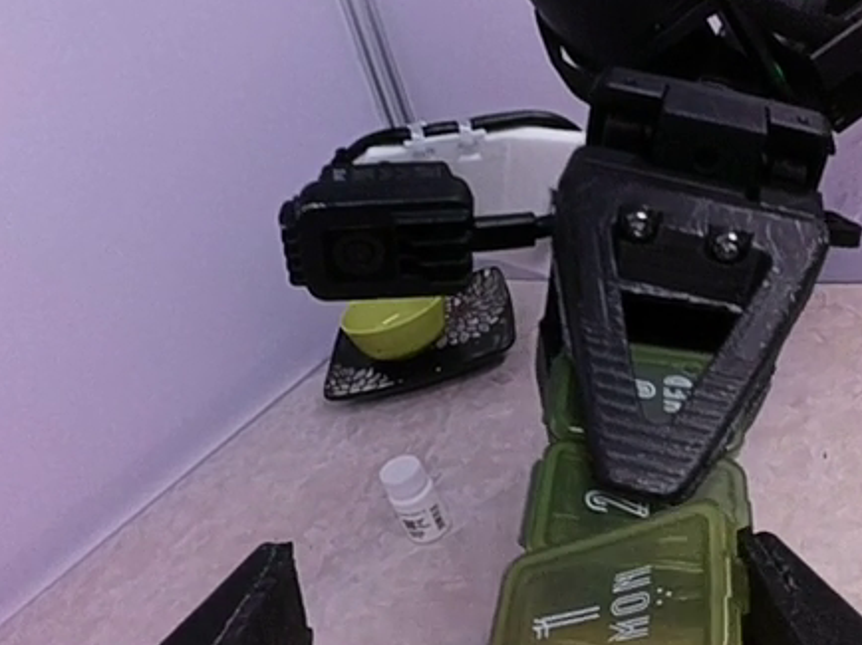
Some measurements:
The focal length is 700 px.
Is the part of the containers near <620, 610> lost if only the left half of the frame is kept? yes
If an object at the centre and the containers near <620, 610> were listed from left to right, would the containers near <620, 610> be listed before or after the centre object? after
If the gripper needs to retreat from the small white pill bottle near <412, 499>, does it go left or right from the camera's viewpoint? right
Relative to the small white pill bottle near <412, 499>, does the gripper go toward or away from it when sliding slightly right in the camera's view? away from
